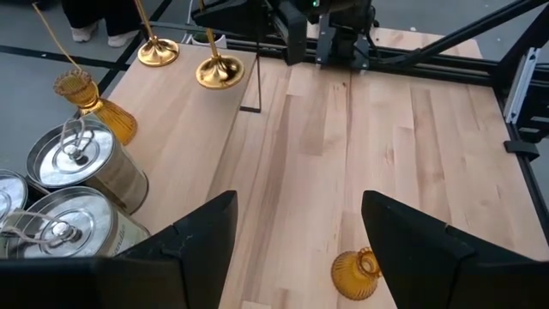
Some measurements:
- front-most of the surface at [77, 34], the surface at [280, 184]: The surface at [280, 184]
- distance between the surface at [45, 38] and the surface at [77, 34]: 278 millimeters
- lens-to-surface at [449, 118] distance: 598 millimeters
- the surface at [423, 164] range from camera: 532 millimeters
